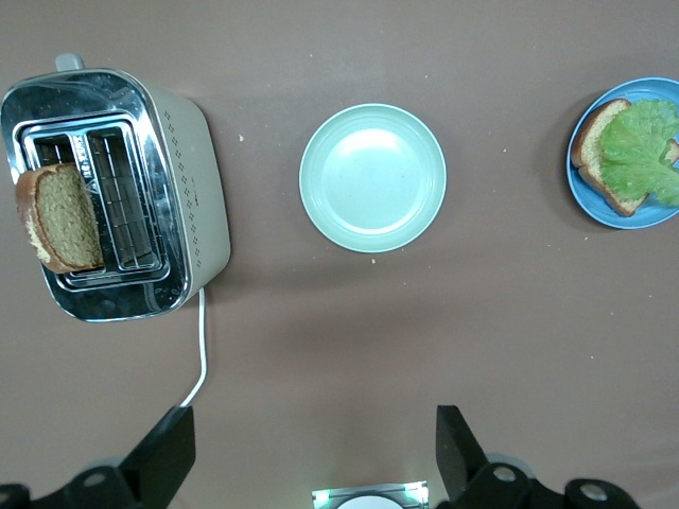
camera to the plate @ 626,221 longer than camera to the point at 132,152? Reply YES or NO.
YES
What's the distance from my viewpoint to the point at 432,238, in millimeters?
597 millimeters from the camera.
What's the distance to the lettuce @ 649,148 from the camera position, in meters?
Roughly 0.520 meters from the viewpoint.
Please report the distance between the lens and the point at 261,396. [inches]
Roughly 25.7 inches.
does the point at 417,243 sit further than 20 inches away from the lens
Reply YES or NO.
YES
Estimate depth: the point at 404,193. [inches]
Its depth is about 22.7 inches.
